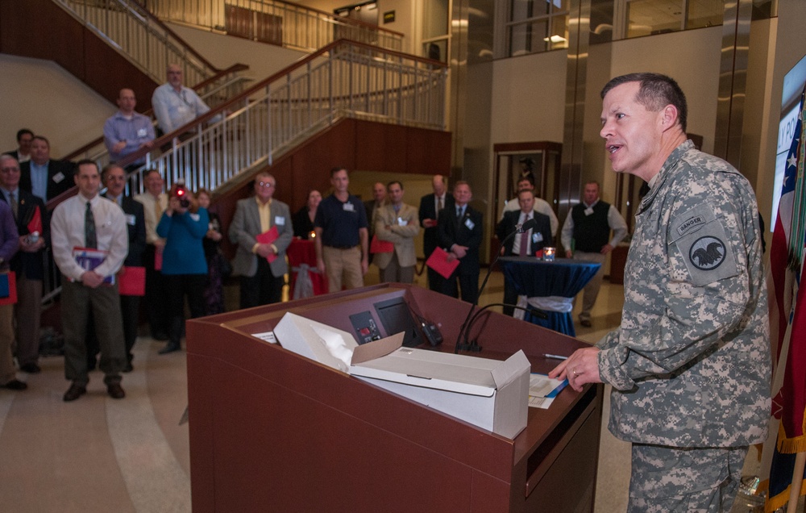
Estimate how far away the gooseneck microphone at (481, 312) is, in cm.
194.7
